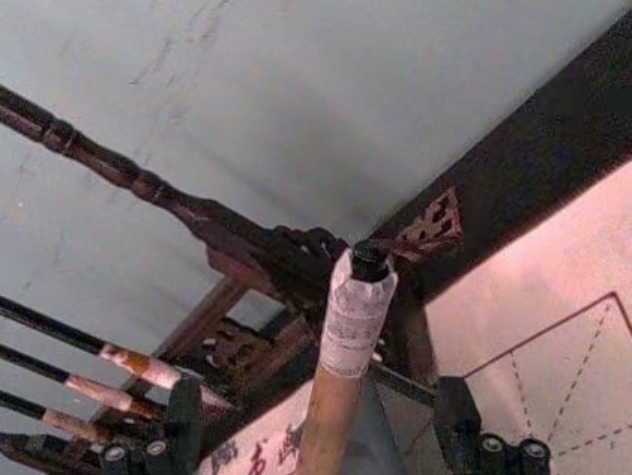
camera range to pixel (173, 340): 31.4 cm
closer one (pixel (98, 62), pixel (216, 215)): pixel (216, 215)
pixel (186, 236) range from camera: 42.9 cm
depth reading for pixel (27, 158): 38.1 cm
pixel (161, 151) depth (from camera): 37.5 cm
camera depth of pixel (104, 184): 39.5 cm
